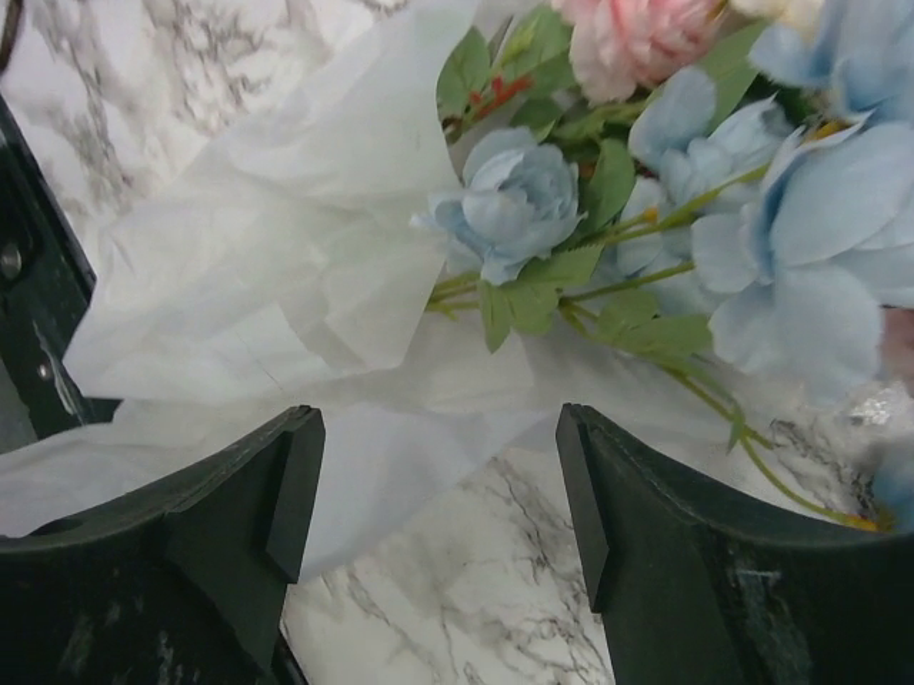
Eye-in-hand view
**Is the bouquet near <636, 210> less than 20 centimetres away from the gripper tips or not?
(A) Yes
(B) No**
A

**I wonder which is closer to the gripper fingertips, the pink flower near <630, 43> or the pale blue rose near <807, 263>.
(A) the pink flower
(B) the pale blue rose**
B

